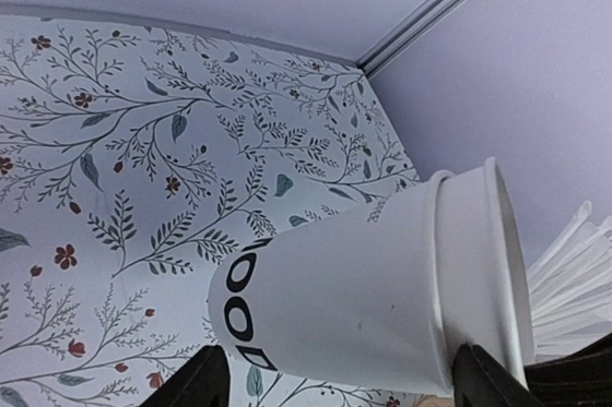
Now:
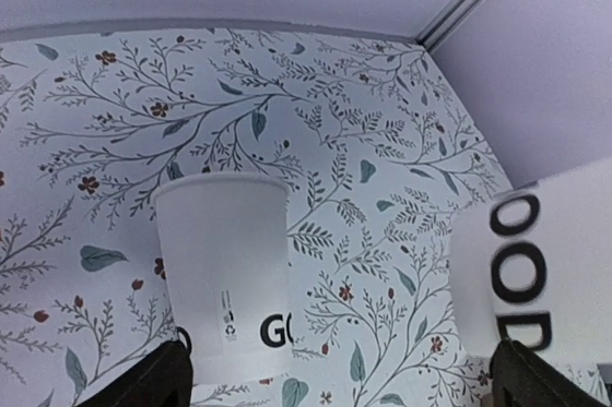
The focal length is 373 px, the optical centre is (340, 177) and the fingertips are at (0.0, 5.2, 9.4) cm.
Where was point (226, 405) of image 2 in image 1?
[114, 405]
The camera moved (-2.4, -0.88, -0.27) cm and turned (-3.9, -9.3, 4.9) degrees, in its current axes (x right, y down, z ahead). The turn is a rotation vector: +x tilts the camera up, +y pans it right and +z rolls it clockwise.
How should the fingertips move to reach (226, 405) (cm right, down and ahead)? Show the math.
In image 1: (114, 405)
Lens distortion: too large to triangulate
Depth ~ 20.3 cm
Right of the camera ~ -7.3 cm
Down from the camera ~ 14.7 cm
Offset = (right, down, depth) - fingertips = (-7.3, 14.7, 20.3) - (0.0, 5.2, 9.4) = (-7.3, 9.5, 10.9) cm
Between the fingers? no
